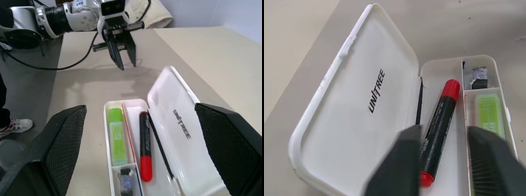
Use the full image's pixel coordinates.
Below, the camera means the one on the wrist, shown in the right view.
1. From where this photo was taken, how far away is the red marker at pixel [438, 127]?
22.4 cm
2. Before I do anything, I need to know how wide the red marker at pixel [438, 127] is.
1.8 cm
